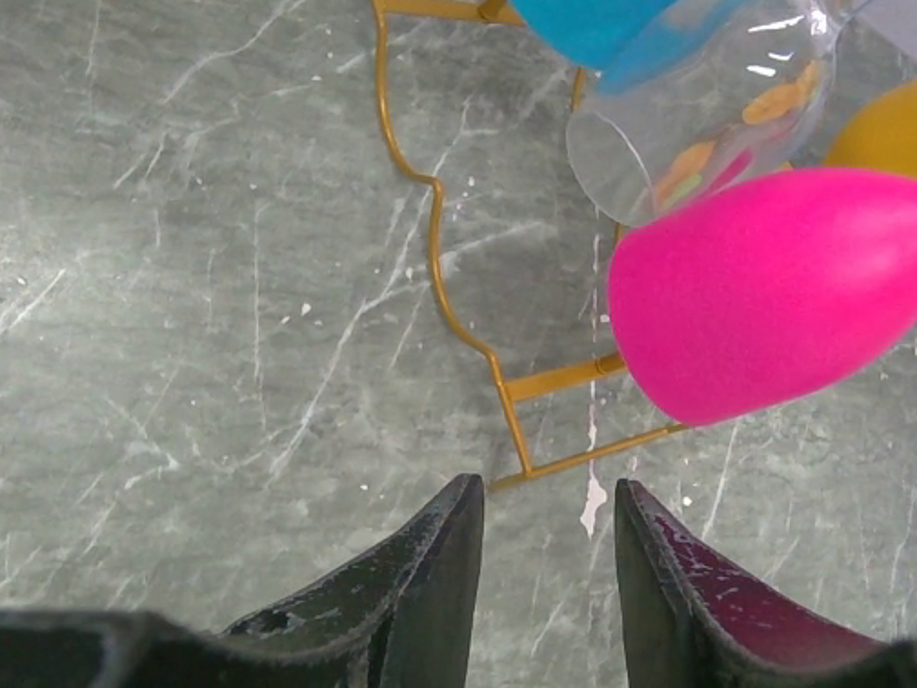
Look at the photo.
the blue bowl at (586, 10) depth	24.6 cm
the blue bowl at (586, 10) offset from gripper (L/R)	Right: 0.8 cm
